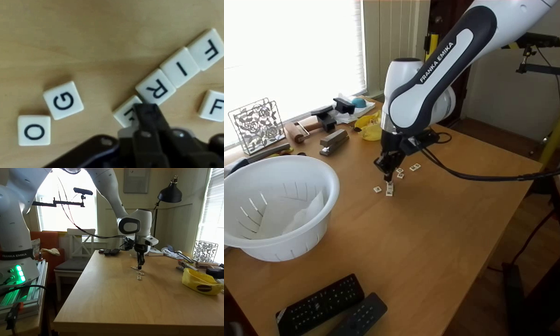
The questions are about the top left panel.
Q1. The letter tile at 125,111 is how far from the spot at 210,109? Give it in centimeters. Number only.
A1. 5.5

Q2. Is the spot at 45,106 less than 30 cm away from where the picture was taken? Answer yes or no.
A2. Yes

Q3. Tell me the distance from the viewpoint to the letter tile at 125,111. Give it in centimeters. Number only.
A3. 17.3

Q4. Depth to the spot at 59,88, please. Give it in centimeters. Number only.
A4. 15.5

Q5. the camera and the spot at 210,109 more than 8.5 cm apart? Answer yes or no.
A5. Yes

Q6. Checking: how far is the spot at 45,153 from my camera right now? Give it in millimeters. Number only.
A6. 172

